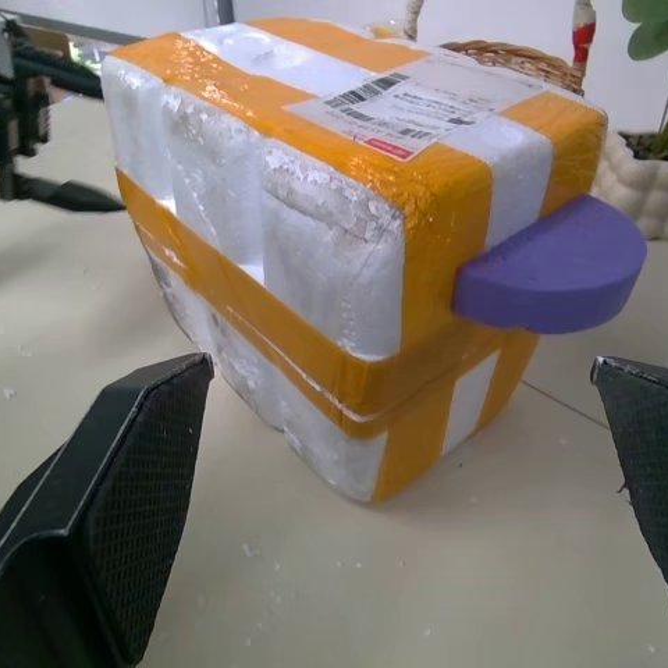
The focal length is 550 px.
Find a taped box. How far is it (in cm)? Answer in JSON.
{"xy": [317, 170], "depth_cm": 20.4}
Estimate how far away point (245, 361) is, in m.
0.34
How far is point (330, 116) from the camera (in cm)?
23.1
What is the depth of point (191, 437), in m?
0.09
